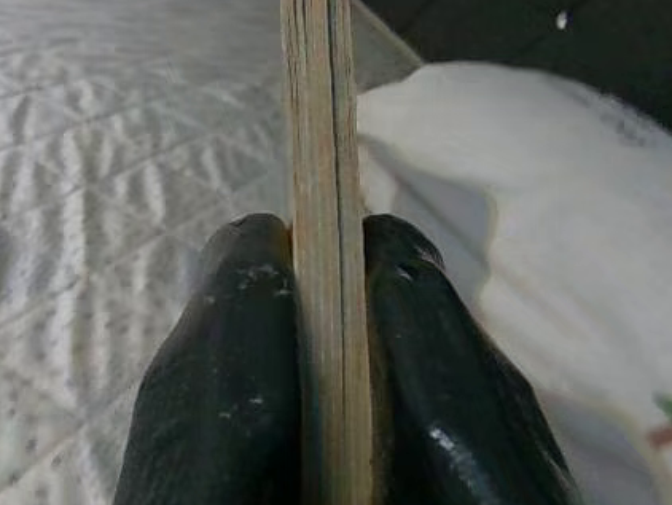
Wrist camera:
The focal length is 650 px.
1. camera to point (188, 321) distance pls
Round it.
7 centimeters.
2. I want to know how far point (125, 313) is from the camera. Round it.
48 centimeters.
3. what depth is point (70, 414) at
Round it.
40 centimeters.
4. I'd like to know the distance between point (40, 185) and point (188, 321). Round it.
56 centimeters.
